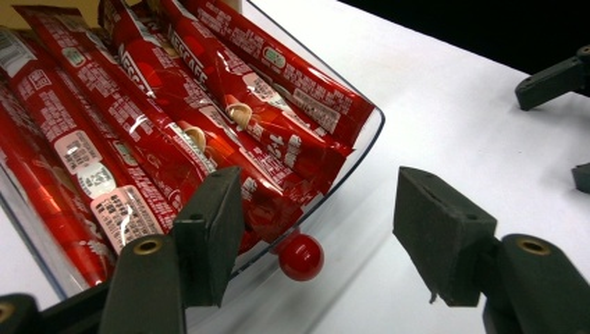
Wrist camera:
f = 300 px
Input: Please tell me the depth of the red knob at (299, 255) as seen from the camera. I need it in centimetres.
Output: About 11.5cm.
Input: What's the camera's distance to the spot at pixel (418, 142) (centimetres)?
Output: Around 20.6cm.
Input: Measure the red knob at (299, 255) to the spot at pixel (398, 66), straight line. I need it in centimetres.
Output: Somewhere around 22.2cm.
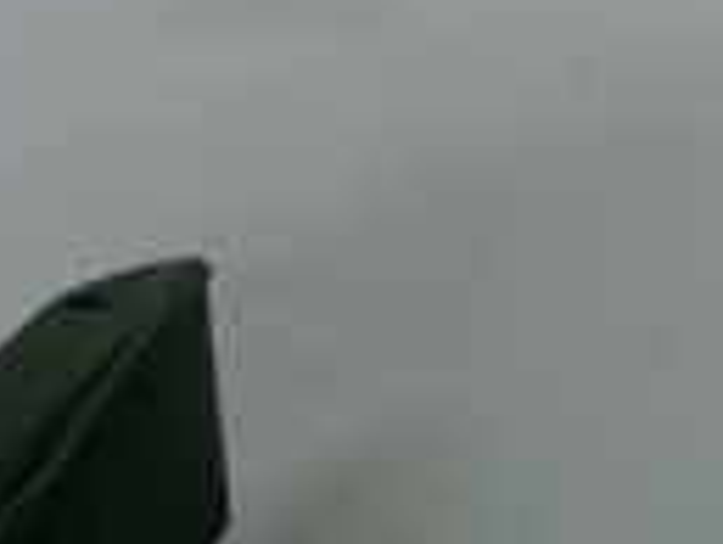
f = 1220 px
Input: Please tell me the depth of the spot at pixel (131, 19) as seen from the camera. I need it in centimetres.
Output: About 15.2cm.
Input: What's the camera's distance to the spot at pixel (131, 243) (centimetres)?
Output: Around 13.4cm.
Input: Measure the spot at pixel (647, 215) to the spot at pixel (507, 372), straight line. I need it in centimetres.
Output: Somewhere around 2.3cm.
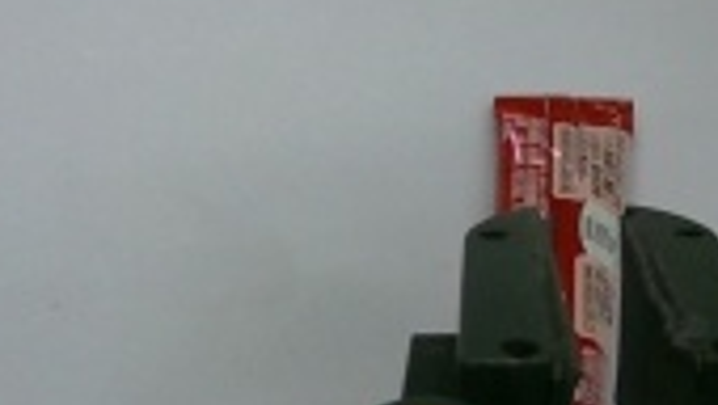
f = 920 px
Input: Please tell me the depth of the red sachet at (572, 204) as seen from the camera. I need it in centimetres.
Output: About 14.7cm.
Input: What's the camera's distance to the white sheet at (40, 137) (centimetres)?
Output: Around 17.9cm.
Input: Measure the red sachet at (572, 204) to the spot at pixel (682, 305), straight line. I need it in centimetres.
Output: Somewhere around 6.6cm.
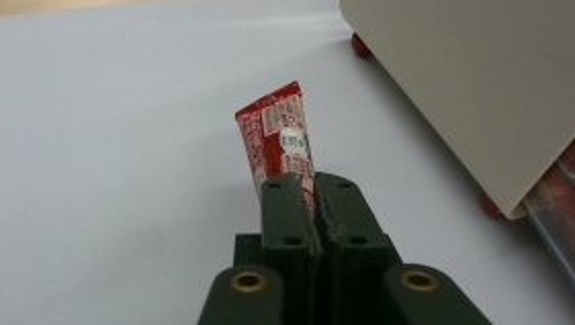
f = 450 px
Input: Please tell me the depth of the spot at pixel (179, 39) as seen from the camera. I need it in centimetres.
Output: About 26.5cm.
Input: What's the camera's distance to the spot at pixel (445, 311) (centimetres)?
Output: Around 6.5cm.
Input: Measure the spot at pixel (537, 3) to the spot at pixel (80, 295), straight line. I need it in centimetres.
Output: Somewhere around 18.2cm.
